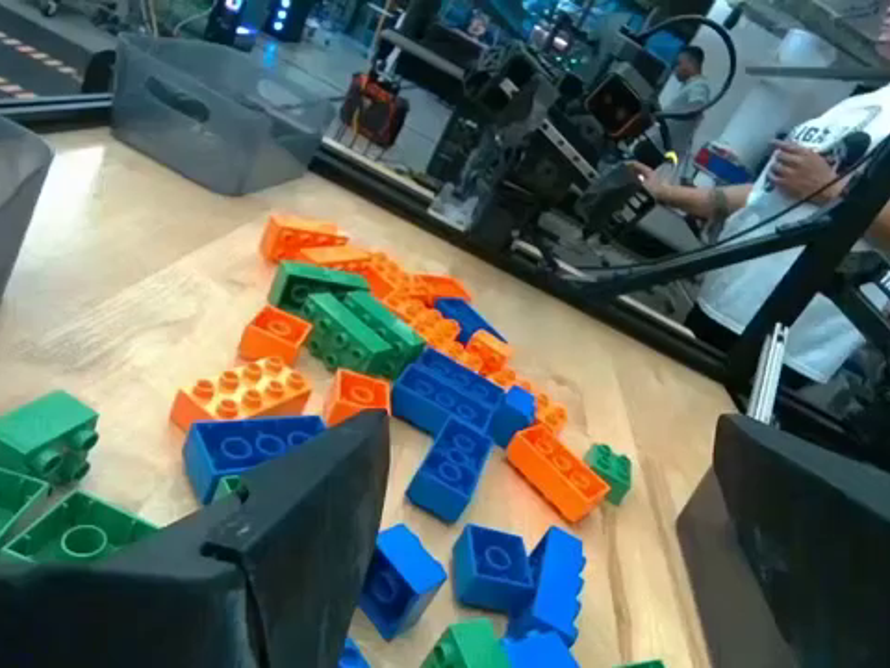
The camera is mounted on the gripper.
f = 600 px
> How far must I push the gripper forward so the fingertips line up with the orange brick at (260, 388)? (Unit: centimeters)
Approx. 19.3 centimeters
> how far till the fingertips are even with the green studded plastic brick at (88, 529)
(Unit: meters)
Approx. 0.076 meters
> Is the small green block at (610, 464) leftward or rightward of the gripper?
Right
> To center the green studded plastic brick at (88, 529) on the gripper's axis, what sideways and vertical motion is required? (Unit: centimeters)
Left 15.4 centimeters; down 7.8 centimeters
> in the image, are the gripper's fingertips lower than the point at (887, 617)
No
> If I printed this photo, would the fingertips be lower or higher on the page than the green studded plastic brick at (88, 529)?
Higher
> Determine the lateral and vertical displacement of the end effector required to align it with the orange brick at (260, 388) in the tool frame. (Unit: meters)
Left 0.137 meters; down 0.078 meters
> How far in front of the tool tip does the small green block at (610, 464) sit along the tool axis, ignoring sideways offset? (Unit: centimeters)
Approx. 28.1 centimeters
